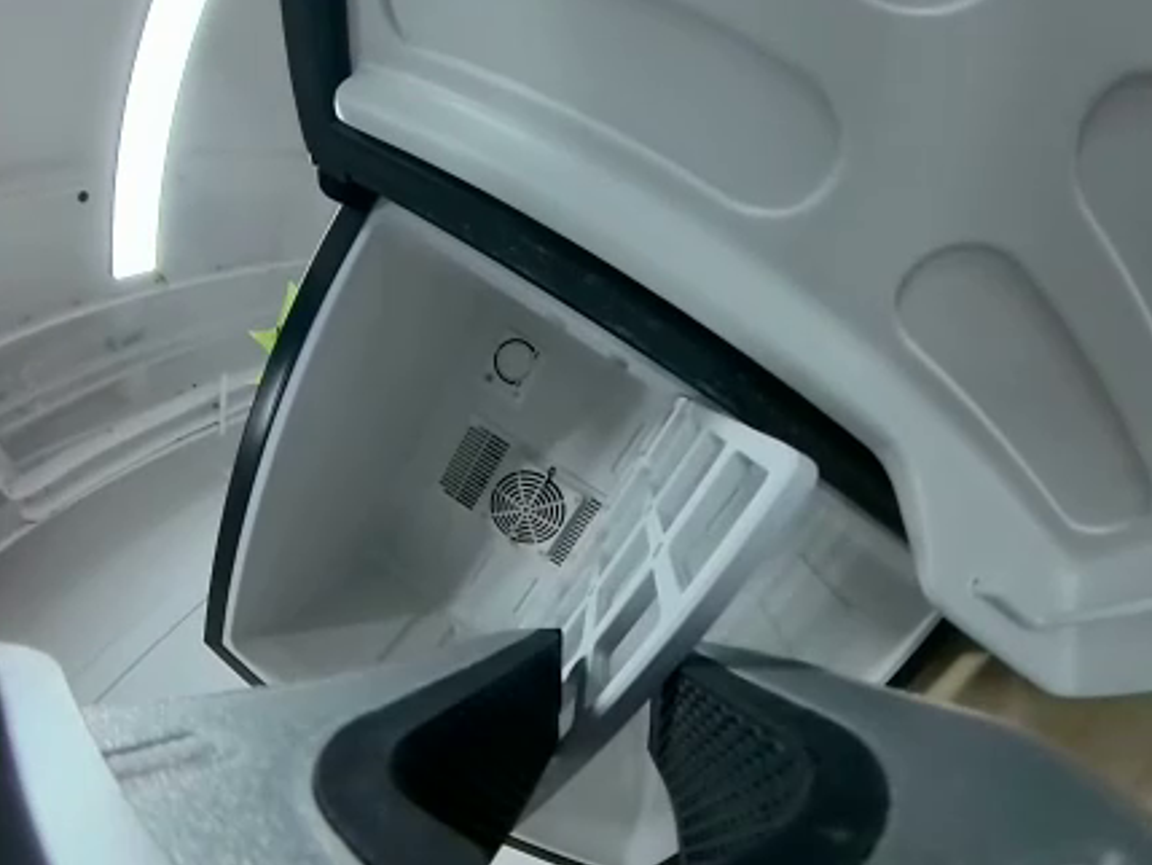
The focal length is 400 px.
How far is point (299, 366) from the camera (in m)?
0.20
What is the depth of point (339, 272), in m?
0.19
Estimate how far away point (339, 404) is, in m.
0.25
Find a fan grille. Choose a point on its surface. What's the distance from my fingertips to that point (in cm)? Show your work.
Where the fingertips would meet: at (592, 632), depth ~ 10.7 cm
Fan grille: at (527, 506), depth ~ 42.2 cm
Forward = object depth - fingertip depth = 42.2 - 10.7 = 31.5 cm
Right of the fingertips ~ -8.9 cm
Down from the fingertips ~ 1.6 cm
Total distance = sqrt(forward**2 + right**2 + down**2) = sqrt(31.5**2 + (-8.9)**2 + 1.6**2) = 32.8 cm
